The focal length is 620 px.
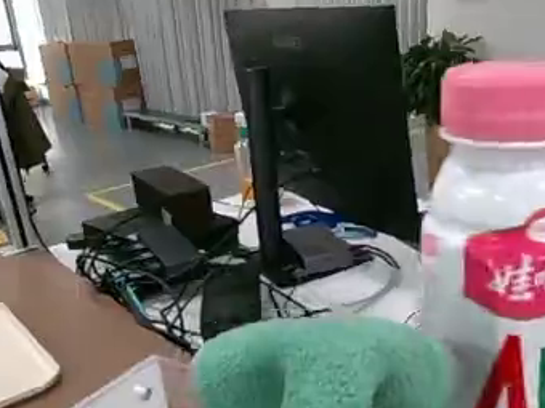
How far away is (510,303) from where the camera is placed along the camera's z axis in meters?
0.161

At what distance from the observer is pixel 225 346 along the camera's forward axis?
14.8 centimetres

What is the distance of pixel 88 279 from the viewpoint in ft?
3.475

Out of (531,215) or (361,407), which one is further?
(531,215)

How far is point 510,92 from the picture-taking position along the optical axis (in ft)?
0.514

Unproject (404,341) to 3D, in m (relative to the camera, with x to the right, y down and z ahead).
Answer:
(0.033, 0.034, 0.150)

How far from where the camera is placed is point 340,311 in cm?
87.8

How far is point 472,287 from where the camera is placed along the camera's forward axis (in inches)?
6.53

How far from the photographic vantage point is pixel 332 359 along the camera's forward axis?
0.445ft

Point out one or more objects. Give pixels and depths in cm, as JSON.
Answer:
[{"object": "green cloth", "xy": [321, 384], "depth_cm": 13.0}]

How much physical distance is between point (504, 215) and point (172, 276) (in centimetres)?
83.5

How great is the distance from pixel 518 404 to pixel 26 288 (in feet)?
3.332

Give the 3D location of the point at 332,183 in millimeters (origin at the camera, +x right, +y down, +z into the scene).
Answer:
(97, -32, 985)

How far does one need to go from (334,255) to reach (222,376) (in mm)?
895

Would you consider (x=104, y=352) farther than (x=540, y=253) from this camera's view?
Yes

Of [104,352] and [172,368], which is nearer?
[172,368]

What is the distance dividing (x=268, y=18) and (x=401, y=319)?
51.9cm

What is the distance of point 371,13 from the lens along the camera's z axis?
0.766m
